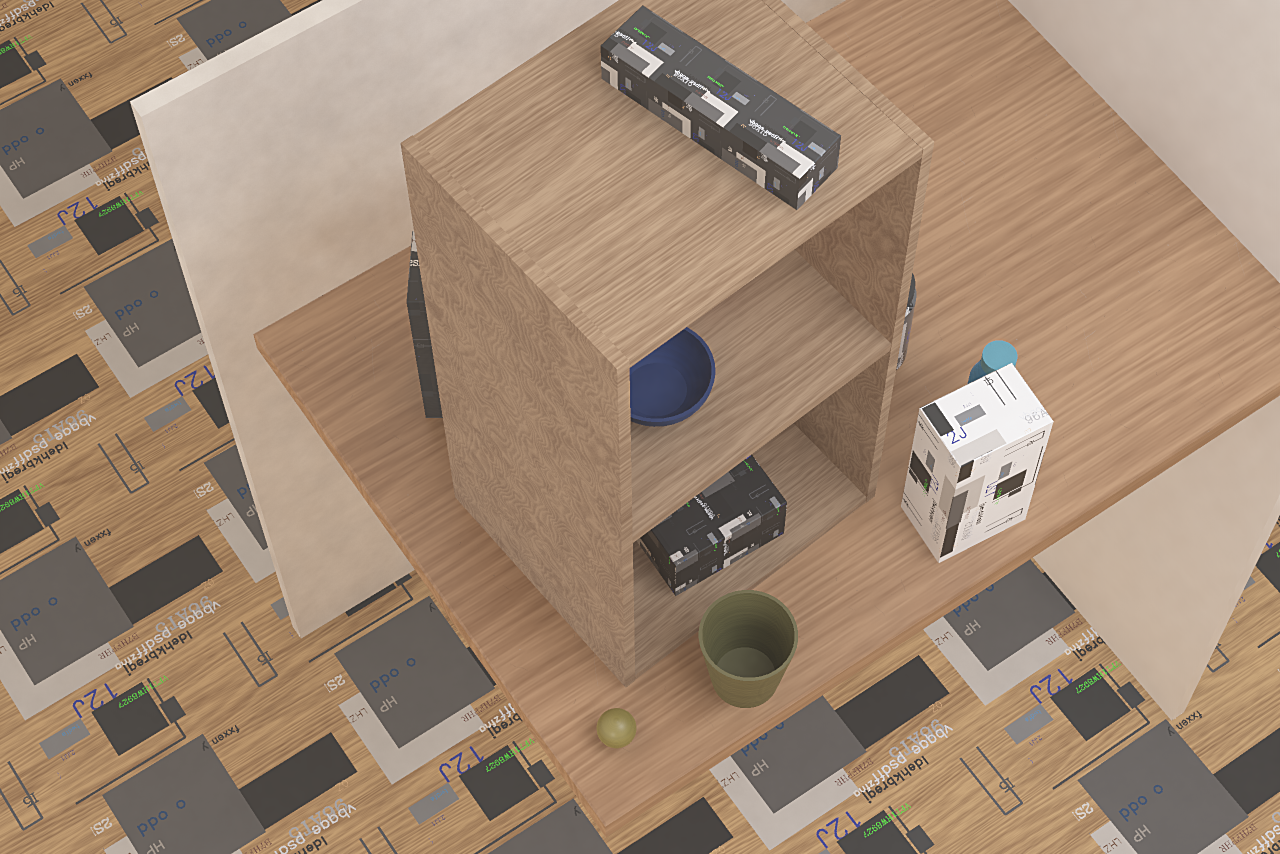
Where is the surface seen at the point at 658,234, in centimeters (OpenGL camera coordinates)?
(1.3, 13.2, -170.4)

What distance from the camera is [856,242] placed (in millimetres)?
1911

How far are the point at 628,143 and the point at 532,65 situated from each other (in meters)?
0.097

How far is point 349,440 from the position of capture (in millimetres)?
2244

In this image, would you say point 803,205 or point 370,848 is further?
point 370,848

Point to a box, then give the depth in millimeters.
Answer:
[975, 462], 2031 millimeters

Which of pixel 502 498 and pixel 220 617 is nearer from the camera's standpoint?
pixel 502 498

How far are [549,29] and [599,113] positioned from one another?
27.29 inches

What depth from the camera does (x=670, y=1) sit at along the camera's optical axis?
1801 millimetres

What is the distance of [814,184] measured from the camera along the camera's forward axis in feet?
5.610

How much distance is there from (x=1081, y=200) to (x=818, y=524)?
437mm

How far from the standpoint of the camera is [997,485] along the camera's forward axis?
2099mm

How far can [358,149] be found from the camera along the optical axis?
238.5 cm

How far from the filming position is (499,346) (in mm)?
1837

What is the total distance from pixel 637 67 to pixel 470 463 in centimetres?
49.3

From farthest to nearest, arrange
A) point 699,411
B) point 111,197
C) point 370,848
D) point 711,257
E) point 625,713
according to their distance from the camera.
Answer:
point 111,197
point 370,848
point 625,713
point 699,411
point 711,257

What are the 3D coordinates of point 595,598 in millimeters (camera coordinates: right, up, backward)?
(-36, -140, -2035)

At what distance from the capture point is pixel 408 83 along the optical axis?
2.351 m
